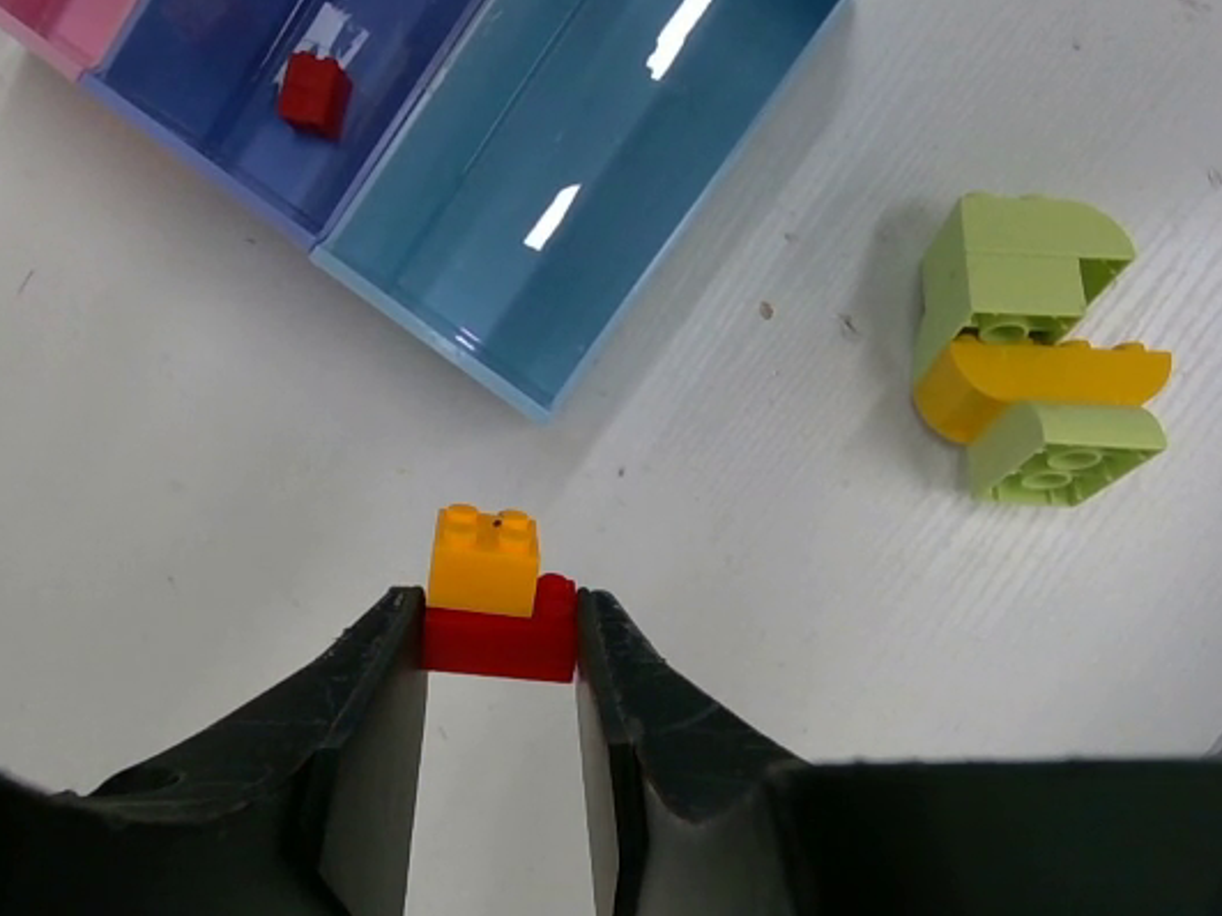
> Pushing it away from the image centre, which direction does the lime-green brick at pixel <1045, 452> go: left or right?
Right.
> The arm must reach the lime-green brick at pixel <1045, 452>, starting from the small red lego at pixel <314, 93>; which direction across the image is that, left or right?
Right.
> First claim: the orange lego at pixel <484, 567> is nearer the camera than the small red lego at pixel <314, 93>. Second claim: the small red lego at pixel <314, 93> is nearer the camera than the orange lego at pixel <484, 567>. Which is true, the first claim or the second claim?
The first claim.
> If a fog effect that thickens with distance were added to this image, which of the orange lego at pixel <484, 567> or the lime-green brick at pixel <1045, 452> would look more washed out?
The lime-green brick.
